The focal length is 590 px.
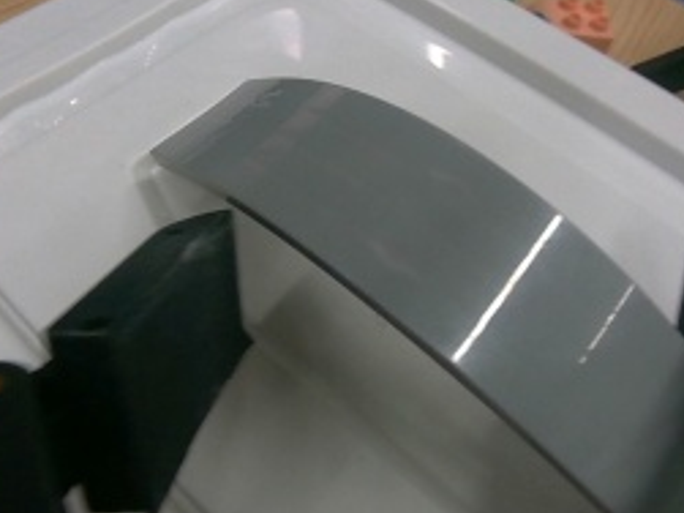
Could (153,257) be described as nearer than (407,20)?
Yes

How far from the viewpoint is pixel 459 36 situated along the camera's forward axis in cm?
16.5

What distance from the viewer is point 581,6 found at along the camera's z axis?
1.062 ft

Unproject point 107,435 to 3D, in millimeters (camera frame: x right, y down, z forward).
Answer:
(-25, 19, 67)

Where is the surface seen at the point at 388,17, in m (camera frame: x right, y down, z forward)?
(0.014, -0.071, 0.173)

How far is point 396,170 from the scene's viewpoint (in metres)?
0.089

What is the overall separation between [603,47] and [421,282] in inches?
12.27

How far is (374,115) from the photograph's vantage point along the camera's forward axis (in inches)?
3.81

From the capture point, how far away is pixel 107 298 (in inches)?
2.77

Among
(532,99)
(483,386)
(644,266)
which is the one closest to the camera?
(483,386)

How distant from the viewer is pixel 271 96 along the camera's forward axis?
111 millimetres

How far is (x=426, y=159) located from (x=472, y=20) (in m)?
0.092

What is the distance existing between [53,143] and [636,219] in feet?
0.482

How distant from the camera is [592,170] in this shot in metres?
0.149

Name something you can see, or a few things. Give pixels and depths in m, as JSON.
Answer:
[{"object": "grey handle", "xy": [442, 271], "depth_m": 0.080}]

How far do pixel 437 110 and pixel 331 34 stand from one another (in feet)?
0.133

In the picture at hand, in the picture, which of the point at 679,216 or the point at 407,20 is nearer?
the point at 679,216

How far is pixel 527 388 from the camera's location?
76 millimetres
